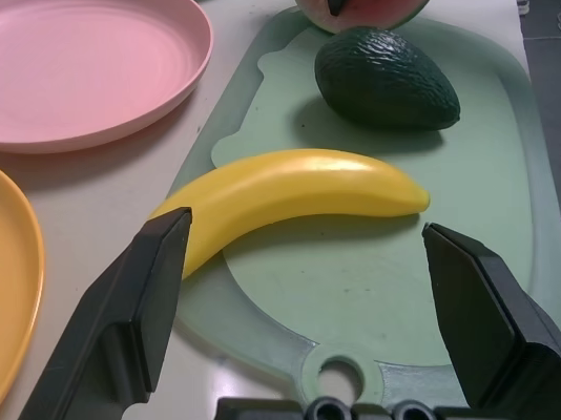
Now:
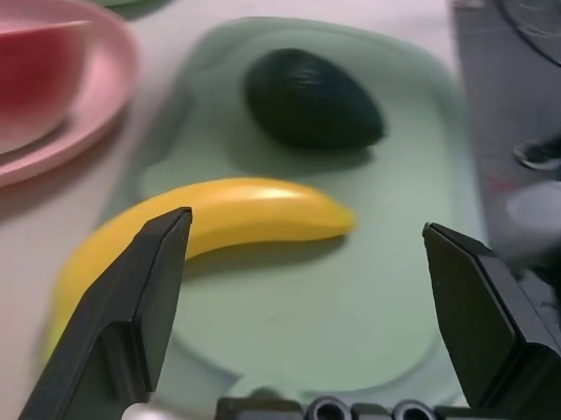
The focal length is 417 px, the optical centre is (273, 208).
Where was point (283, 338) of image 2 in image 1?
[357, 309]
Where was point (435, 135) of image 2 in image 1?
[510, 123]
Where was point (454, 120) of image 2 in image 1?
[530, 108]
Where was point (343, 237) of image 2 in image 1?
[417, 216]
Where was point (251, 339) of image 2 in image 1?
[325, 308]
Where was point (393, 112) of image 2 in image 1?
[465, 98]
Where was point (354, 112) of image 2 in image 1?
[432, 92]
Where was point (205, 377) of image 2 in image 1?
[280, 341]
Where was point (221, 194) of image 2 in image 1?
[300, 162]
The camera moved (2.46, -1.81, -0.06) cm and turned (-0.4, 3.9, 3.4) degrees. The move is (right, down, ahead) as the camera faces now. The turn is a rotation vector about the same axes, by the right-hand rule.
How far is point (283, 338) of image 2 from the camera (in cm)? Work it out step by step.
Same point in image 1: (357, 309)
Lens distortion: small
With the camera's turn undone = (357, 309) rotated by (0.4, -3.9, -3.4) degrees = (333, 301)
Shift in x = 333 - 283 = 50 px
Pixels from centre = 333 - 273 = 60 px
Depth = (focal length · move right - pixels from centre · move ahead) / shift = (417 · 2.46 - 60 · (-0.06)) / 50 = (1025.82 - (-3.6)) / 50 = 1029.42 / 50 = 20.6 cm
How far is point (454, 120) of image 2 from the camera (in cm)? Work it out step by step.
Same point in image 1: (530, 108)
Lens distortion: small
With the camera's turn undone = (530, 108) rotated by (0.4, -3.9, -3.4) degrees = (487, 95)
Shift in x = 487 - 454 = 33 px
Pixels from centre = 487 - 273 = 214 px
Depth = (focal length · move right - pixels from centre · move ahead) / shift = (417 · 2.46 - 214 · (-0.06)) / 33 = (1025.82 - (-12.84)) / 33 = 1038.66 / 33 = 31.5 cm
